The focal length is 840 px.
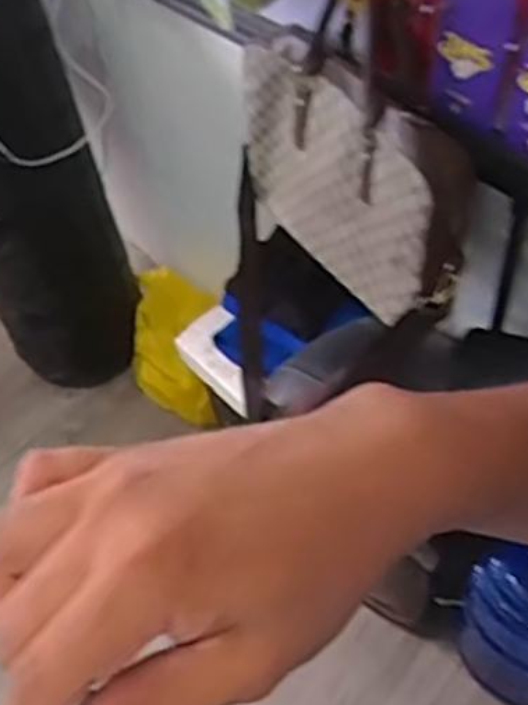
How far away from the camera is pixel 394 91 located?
875mm

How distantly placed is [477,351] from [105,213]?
0.791 m

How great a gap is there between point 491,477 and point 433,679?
1225 mm

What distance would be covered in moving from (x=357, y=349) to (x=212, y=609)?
2.866 feet

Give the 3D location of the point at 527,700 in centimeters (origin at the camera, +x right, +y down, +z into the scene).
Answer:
(39.8, 52.2, 129.7)

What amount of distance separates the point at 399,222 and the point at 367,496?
0.657 meters

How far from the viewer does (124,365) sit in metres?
1.742

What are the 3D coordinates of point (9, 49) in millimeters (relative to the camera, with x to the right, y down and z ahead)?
(-350, -416, 1135)

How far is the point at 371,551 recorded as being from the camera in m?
0.266

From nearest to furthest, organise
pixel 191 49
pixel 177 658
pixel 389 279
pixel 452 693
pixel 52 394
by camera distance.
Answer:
1. pixel 177 658
2. pixel 389 279
3. pixel 191 49
4. pixel 452 693
5. pixel 52 394

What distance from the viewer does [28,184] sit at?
51.78 inches

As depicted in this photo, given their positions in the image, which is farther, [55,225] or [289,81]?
[55,225]

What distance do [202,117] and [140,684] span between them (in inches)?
48.36

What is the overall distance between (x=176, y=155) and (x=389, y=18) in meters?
0.740

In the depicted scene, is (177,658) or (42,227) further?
(42,227)

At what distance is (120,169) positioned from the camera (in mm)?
1624

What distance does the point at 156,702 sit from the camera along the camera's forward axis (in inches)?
9.62

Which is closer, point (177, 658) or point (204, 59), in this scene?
point (177, 658)

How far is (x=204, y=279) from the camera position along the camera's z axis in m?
1.835

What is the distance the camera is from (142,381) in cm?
168.9

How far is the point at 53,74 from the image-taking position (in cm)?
125.0

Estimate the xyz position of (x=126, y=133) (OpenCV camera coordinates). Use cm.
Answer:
(-25.0, -39.9, 150.5)

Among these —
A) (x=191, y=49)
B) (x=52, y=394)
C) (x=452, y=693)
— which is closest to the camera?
(x=191, y=49)
